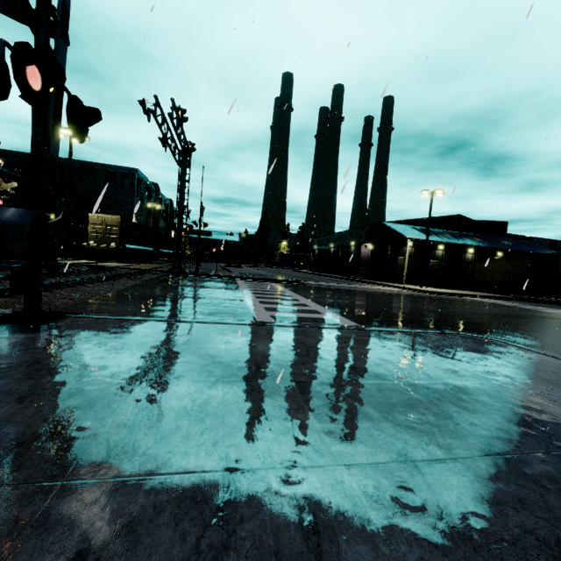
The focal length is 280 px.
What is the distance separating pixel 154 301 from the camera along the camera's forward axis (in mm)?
8516

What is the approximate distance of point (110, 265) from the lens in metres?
20.7

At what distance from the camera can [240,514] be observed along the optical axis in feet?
4.49

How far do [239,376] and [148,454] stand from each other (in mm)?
1325

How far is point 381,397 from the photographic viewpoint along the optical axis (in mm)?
2793

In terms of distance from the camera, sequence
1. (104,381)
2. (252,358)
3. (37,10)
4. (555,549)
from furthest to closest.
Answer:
1. (37,10)
2. (252,358)
3. (104,381)
4. (555,549)

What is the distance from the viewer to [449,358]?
4.34 m

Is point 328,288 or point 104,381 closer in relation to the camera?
point 104,381

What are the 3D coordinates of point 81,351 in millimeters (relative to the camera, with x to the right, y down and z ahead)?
(-2346, 834, 3314)

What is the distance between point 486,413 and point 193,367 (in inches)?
117

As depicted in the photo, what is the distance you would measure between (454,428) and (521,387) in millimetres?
1846

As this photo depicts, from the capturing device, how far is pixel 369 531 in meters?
1.34

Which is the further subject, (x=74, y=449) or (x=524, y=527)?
(x=74, y=449)

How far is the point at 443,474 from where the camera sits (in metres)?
1.78

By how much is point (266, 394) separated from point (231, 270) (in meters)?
28.4

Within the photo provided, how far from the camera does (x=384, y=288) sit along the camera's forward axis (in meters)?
26.2

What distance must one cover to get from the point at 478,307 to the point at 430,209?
15671 millimetres

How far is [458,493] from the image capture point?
163cm

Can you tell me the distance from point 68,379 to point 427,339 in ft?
18.6

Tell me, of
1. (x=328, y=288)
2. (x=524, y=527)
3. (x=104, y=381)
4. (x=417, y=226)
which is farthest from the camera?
(x=417, y=226)

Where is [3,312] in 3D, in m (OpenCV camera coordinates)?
(-4.59, 0.53, 4.64)

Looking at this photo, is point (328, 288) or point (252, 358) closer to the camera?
point (252, 358)

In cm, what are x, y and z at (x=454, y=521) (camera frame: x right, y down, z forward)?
(89, 124, 144)
